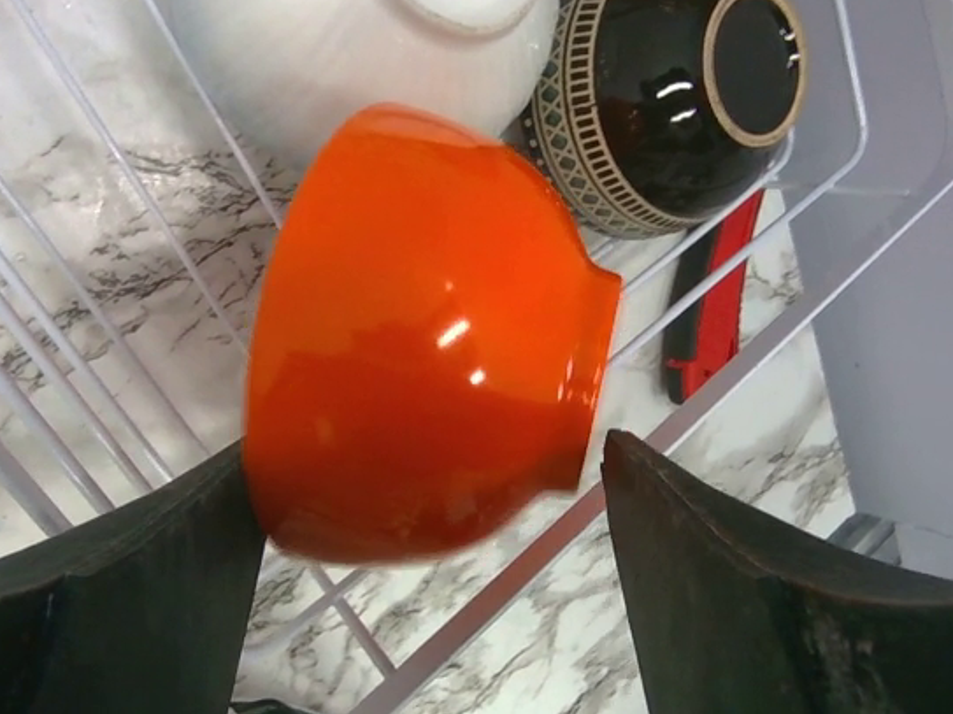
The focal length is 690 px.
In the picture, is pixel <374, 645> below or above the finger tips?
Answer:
below
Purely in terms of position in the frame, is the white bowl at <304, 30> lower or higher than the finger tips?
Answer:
higher
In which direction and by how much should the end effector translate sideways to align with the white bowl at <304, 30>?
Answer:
left 1.2 inches
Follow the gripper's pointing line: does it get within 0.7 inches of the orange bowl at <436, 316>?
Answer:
no
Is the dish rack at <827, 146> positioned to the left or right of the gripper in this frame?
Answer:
right
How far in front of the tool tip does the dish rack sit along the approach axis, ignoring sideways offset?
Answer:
about 9.4 inches
